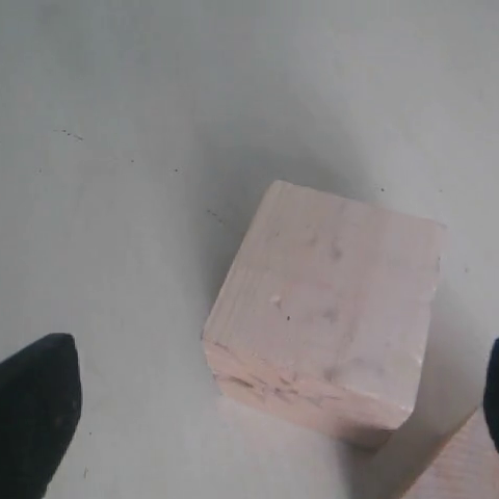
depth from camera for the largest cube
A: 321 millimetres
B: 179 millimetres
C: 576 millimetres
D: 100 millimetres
B

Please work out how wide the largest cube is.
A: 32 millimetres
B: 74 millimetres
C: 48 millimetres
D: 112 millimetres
B

